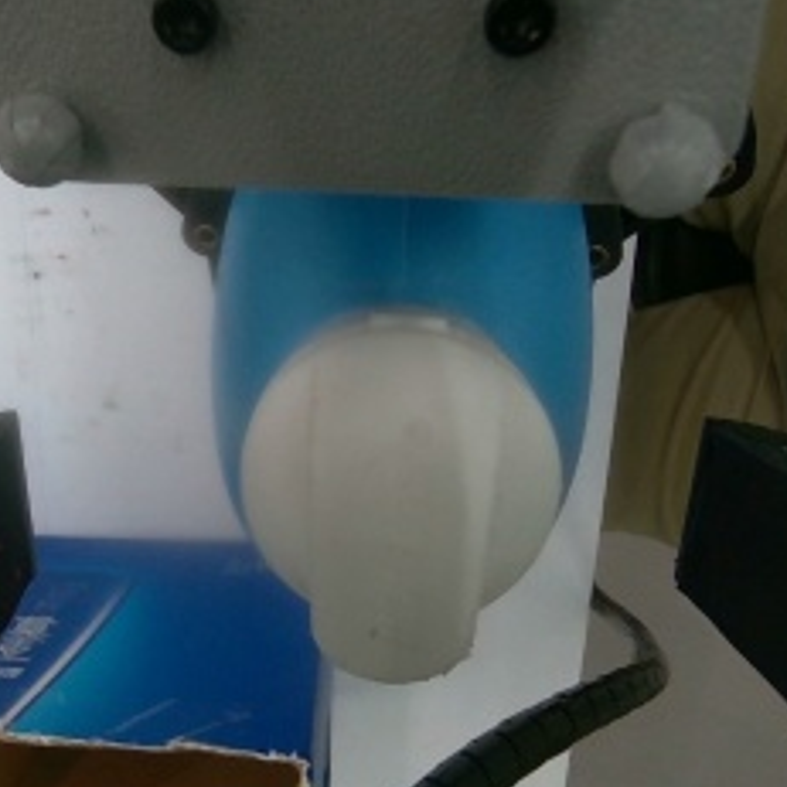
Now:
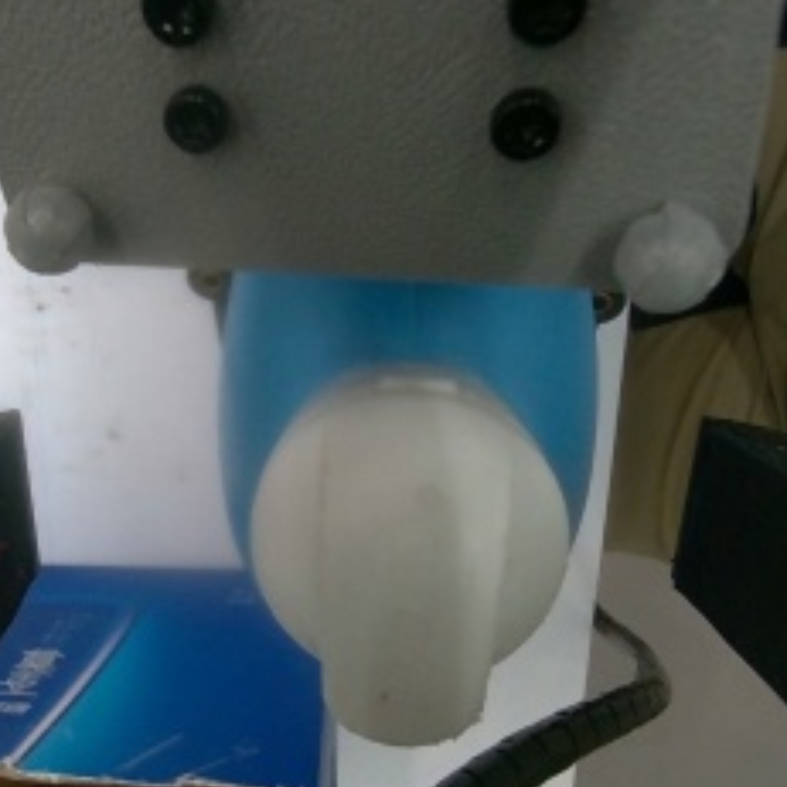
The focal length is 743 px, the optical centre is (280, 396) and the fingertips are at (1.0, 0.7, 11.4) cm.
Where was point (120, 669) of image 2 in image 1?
[114, 636]
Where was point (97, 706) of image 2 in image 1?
[89, 671]
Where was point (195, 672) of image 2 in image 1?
[189, 640]
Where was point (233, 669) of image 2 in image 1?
[227, 637]
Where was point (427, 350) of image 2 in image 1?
[420, 291]
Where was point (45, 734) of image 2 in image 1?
[38, 697]
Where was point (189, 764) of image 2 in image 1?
[181, 728]
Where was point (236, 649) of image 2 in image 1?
[230, 620]
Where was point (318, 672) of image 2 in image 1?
[308, 613]
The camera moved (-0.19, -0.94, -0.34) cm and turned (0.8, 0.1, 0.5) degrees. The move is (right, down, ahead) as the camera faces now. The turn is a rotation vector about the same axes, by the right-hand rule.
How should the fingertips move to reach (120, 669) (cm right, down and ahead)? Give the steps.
Match in image 1: (114, 636)
Lens distortion: small
Without the rotation = (114, 636) rotated by (-0.8, -0.1, -0.5) degrees = (114, 649)
Parallax in y = 649 - 669 = -20 px
Pixels from centre = 649 - 396 = 253 px
Depth = (focal length * move down - pixels from centre * move ahead) / parallax = (743 * (-0.94) - 253 * (-0.34)) / (-20) = (-698.42 - (-86.02)) / (-20) = -612.4 / (-20) = 30.6 cm
Right of the camera = (x - centre x) * depth / focal length = (120 - 280) * 30.6 / 743 = -6.6 cm
Down from the camera = (y - centre y) * depth / focal length = (669 - 396) * 30.6 / 743 = 11.2 cm
Offset = (right, down, depth) - fingertips = (-6.6, 11.2, 30.6) - (1.0, 0.7, 11.4) = (-7.6, 10.5, 19.2) cm
If I closed now, would that point be between the fingertips? no
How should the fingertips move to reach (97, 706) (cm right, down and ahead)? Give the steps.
Match in image 1: (89, 671)
Lens distortion: small
Without the rotation = (89, 671) rotated by (-0.8, -0.1, -0.5) degrees = (89, 685)
Parallax in y = 685 - 706 = -21 px
Pixels from centre = 685 - 396 = 289 px
Depth = (focal length * move down - pixels from centre * move ahead) / parallax = (743 * (-0.94) - 289 * (-0.34)) / (-21) = (-698.42 - (-98.26)) / (-21) = -600.16 / (-21) = 28.6 cm
Right of the camera = (x - centre x) * depth / focal length = (97 - 280) * 28.6 / 743 = -7.0 cm
Down from the camera = (y - centre y) * depth / focal length = (706 - 396) * 28.6 / 743 = 11.9 cm
Offset = (right, down, depth) - fingertips = (-7.0, 11.9, 28.6) - (1.0, 0.7, 11.4) = (-8.0, 11.2, 17.2) cm
If I closed now, would that point be between the fingertips? no
